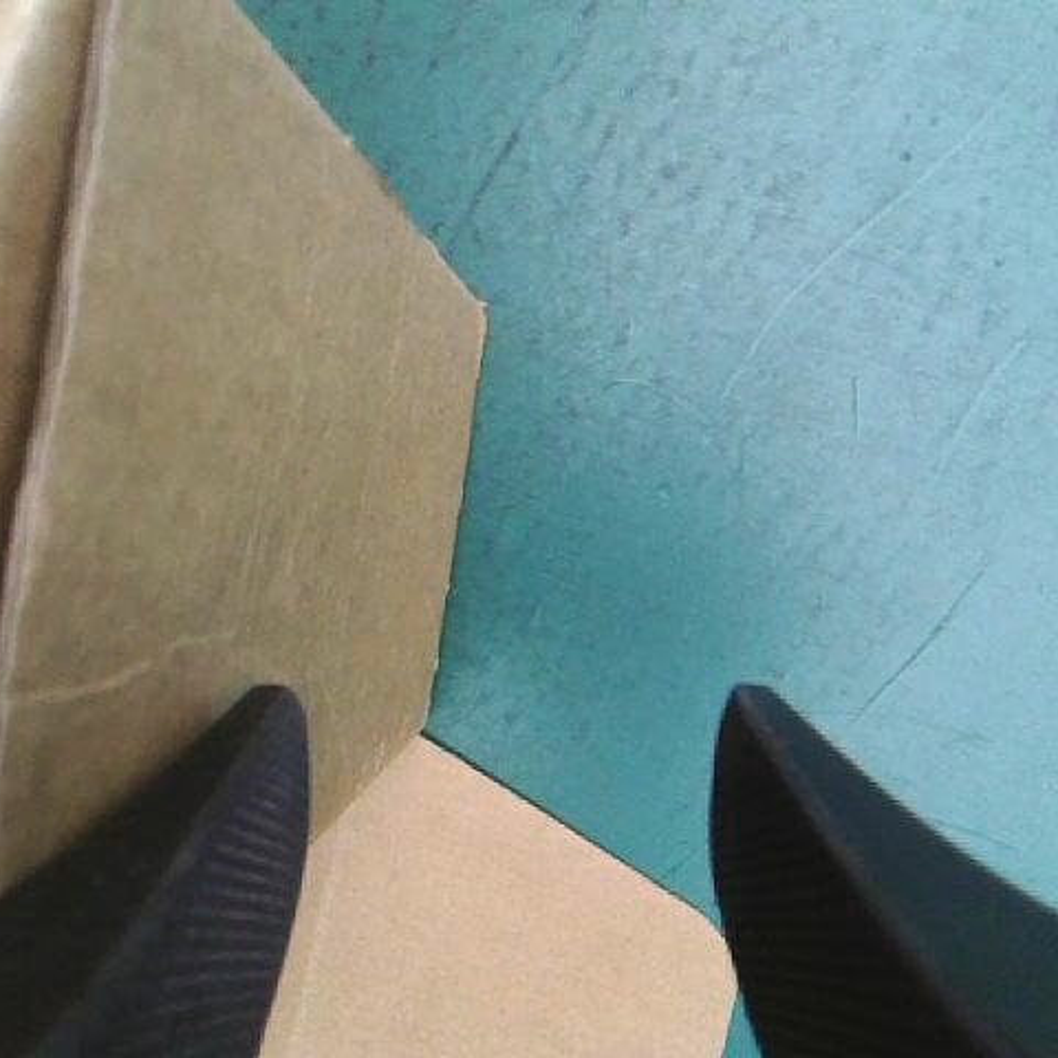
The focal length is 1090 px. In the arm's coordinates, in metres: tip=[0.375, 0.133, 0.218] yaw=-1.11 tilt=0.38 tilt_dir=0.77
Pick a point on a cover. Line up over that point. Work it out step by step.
Cover: at (508, 926)
Where the gripper would land: (563, 612)
Gap right in the picture ≈ -0.012 m
Gap up in the picture ≈ -0.076 m
Picture right, in the arm's axes = (cos(yaw), sin(yaw)) = (cos(-1.11), sin(-1.11)) = (0.445, -0.896)
Picture up, in the arm's axes = (-sin(yaw), cos(yaw)) = (0.896, 0.445)
Move = gap right × picture right + gap up × picture up = -0.012 × (0.445, -0.896) + (-0.076) × (0.896, 0.445) = (-0.073, -0.023) m
Target = tip + move = (0.375, 0.133) + (-0.073, -0.023) = (0.302, 0.110) m
Length of the move = √((-0.073)² + (-0.023)²) = 0.077 m
Lined up before moving (within 0.02 m)? 0.077 ≥ 0.02, so no
